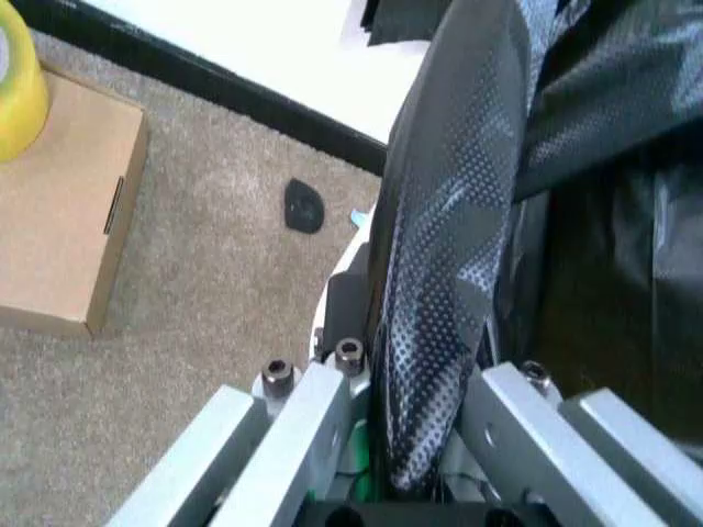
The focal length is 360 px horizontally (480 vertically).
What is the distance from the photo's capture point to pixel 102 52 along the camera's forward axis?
0.421 metres

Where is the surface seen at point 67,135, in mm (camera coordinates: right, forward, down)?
(-273, 339, -95)

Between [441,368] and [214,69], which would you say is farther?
[214,69]

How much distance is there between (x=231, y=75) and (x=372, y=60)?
18.1 centimetres

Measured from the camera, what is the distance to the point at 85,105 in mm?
353

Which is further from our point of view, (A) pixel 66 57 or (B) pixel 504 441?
(A) pixel 66 57

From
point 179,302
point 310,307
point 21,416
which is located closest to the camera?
point 21,416

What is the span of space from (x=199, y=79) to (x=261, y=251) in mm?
184

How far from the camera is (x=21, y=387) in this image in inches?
12.66

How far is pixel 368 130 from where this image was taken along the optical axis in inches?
20.39

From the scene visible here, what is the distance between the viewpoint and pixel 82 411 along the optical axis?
0.339 metres

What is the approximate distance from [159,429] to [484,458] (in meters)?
0.377

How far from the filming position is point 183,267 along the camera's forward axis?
0.414 metres

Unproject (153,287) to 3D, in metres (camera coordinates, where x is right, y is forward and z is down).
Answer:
(-0.220, 0.394, 0.017)

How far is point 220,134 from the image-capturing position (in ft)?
1.555

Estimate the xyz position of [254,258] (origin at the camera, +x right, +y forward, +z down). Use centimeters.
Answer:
(-12.2, 45.6, -0.8)

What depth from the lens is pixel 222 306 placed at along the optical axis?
1.390 feet

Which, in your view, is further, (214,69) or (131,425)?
(214,69)

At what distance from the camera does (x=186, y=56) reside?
431 millimetres

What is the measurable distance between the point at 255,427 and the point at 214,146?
17.52 inches

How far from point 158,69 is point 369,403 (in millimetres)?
477

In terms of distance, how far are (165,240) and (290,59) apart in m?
0.222

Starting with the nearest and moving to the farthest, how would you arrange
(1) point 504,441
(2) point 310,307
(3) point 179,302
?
(1) point 504,441, (3) point 179,302, (2) point 310,307
